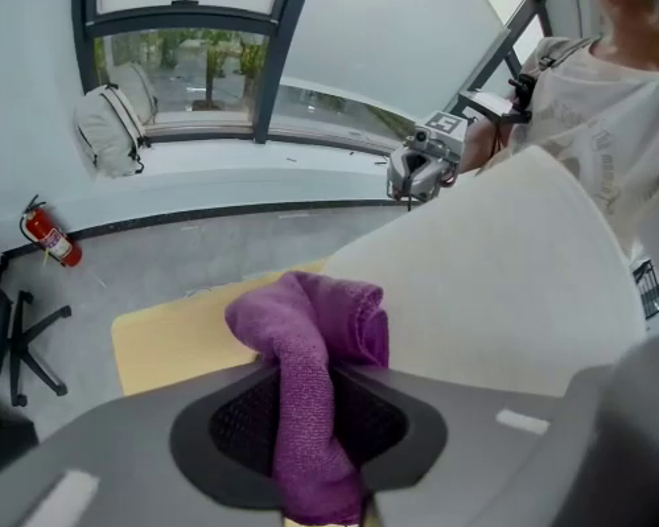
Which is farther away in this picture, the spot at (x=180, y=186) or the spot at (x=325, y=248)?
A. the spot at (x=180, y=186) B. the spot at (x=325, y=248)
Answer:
B. the spot at (x=325, y=248)
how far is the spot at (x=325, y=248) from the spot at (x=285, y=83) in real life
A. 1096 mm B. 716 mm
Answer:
A. 1096 mm
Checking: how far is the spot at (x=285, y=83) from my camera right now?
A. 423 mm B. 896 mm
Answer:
B. 896 mm
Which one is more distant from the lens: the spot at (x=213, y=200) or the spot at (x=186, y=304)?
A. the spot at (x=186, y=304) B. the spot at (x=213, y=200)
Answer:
B. the spot at (x=213, y=200)
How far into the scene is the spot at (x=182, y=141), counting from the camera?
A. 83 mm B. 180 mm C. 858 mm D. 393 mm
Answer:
C. 858 mm
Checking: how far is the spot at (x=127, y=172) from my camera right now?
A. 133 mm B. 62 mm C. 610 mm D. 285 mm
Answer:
C. 610 mm
